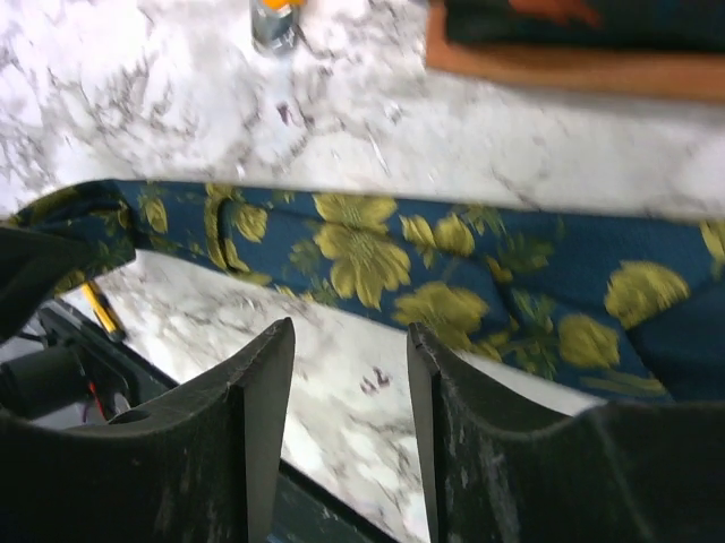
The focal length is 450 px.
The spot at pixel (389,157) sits 18.2 cm from the camera.
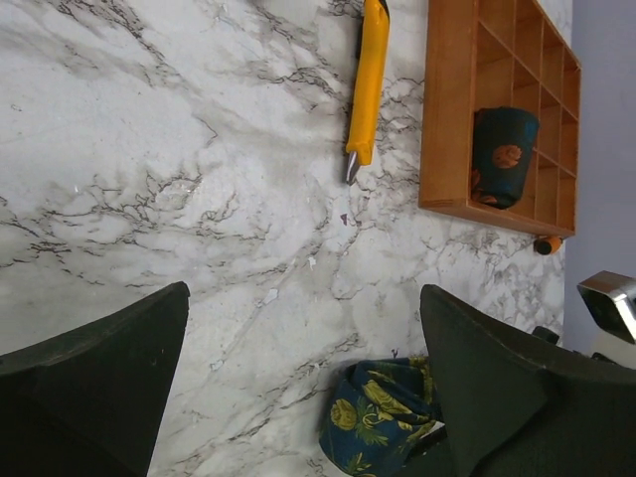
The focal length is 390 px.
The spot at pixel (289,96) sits 26.3 cm from the camera.
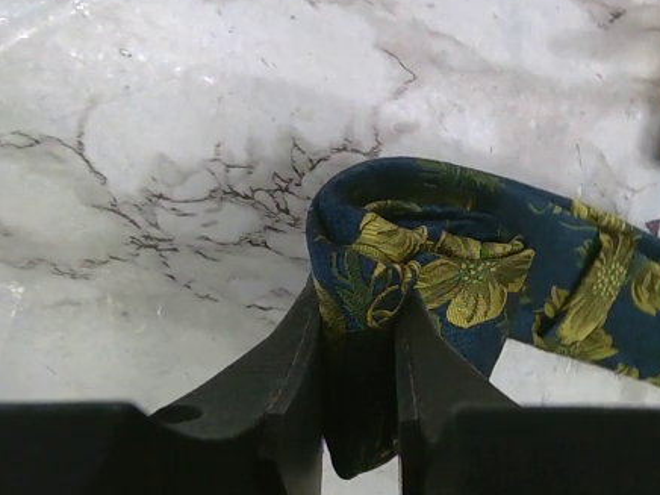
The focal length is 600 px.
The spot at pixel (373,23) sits 19.7 cm from the camera.
